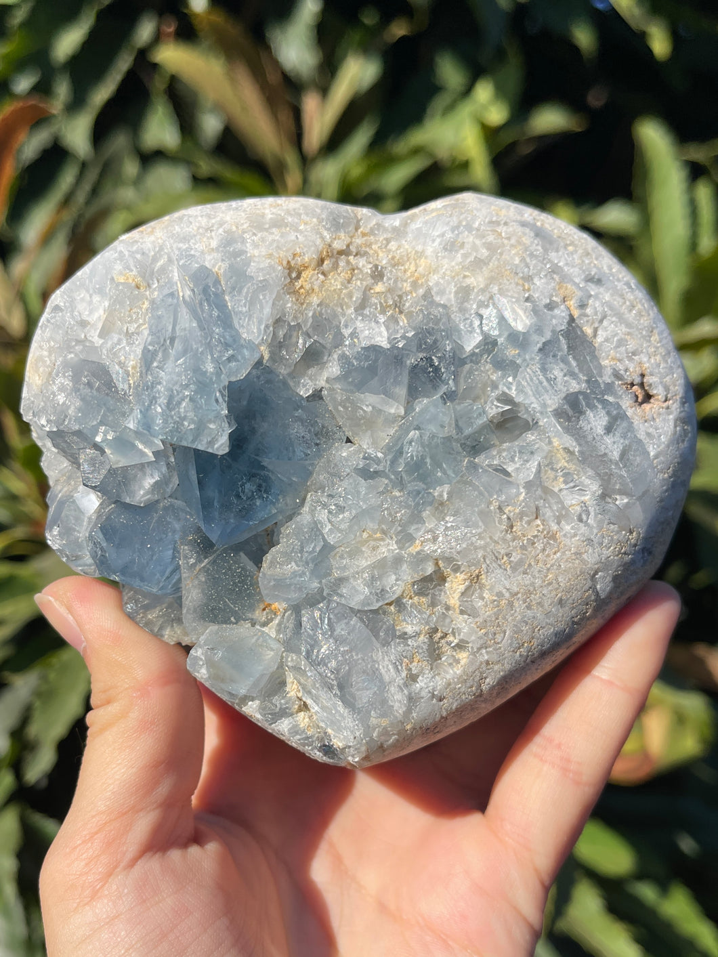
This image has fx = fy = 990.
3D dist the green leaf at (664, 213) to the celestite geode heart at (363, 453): 192 mm
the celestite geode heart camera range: 176 mm
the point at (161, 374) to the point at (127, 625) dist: 47 mm
